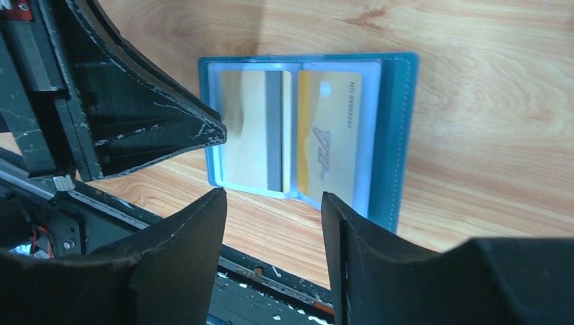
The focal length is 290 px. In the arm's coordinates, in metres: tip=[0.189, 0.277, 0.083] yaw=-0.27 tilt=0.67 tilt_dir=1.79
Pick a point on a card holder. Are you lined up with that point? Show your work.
Card holder: pixel (397, 135)
Where the gripper would land if lowered vertically: (304, 166)
Offset right in the picture ≈ 0.058 m
Offset up in the picture ≈ 0.024 m
Picture right, in the arm's axes = (cos(yaw), sin(yaw)) = (cos(-0.27), sin(-0.27)) = (0.964, -0.267)
Picture up, in the arm's axes = (-sin(yaw), cos(yaw)) = (0.267, 0.964)
Move = offset right · picture right + offset up · picture up = 0.058 · (0.964, -0.267) + 0.024 · (0.267, 0.964) = (0.062, 0.008) m
New position = tip + move = (0.189, 0.277) + (0.062, 0.008) = (0.251, 0.285) m
Distance to move = √(0.062² + 0.008²) = 0.063 m
Lined up (within 0.02 m)? 0.063 ≥ 0.02, so no
